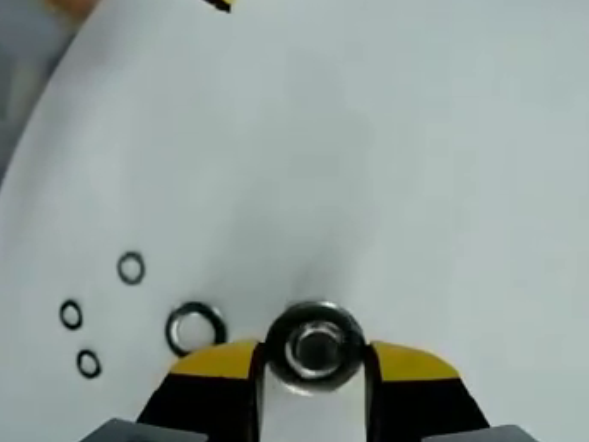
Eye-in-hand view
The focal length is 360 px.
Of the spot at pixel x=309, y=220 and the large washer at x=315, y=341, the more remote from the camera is the spot at pixel x=309, y=220.
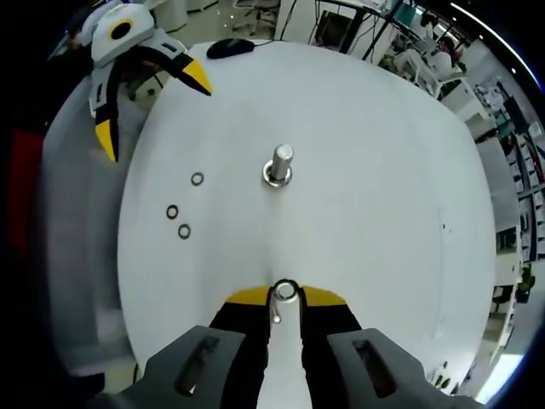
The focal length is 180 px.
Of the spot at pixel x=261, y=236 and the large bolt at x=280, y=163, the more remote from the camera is the spot at pixel x=261, y=236.
